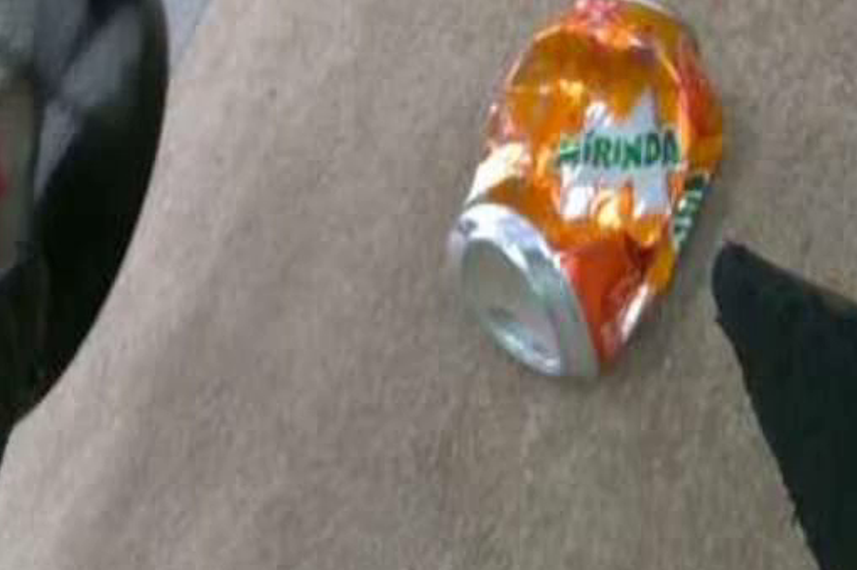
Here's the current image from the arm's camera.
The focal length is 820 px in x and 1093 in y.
1. Hey, how wide's the can at (606,132)? Measure in centimeters.
8.6 cm
2. If I'm looking through this camera, how far away is the can at (606,132)? Measure in centimeters.
30.2 cm
